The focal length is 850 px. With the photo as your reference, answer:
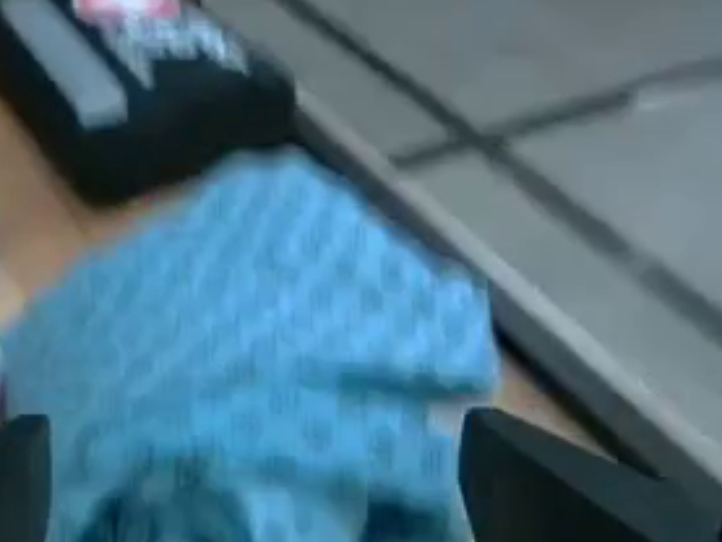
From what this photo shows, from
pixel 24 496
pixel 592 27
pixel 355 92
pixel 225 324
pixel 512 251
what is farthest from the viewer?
pixel 592 27

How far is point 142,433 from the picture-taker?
0.228 meters

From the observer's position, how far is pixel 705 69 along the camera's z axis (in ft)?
8.425

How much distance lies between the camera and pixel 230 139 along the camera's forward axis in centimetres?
46.9

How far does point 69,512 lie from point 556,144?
6.877 ft

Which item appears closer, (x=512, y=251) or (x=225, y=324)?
(x=225, y=324)

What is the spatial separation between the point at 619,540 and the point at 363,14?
272.4 cm

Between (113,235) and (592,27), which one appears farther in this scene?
(592,27)

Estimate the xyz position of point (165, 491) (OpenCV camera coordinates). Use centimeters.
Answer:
(-5.3, 5.9, 22.2)

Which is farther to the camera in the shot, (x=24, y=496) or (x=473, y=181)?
(x=473, y=181)

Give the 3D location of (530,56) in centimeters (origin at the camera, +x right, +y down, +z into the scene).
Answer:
(45.6, -60.0, 254.6)

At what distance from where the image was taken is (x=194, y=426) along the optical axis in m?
0.230

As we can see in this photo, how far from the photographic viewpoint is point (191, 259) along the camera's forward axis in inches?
12.46

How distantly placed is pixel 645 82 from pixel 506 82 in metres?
0.374

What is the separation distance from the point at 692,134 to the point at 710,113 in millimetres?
129

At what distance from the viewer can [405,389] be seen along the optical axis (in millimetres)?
287

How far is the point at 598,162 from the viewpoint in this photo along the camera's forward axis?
216.5 cm

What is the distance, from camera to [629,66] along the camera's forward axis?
254.6cm

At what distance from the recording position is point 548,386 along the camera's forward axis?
391 mm

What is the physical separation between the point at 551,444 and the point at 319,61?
2419mm

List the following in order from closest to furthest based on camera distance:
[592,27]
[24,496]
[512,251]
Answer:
[24,496] → [512,251] → [592,27]

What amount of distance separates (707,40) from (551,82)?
1.860 ft

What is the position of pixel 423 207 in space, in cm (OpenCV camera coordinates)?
(3.0, -3.3, 46.3)
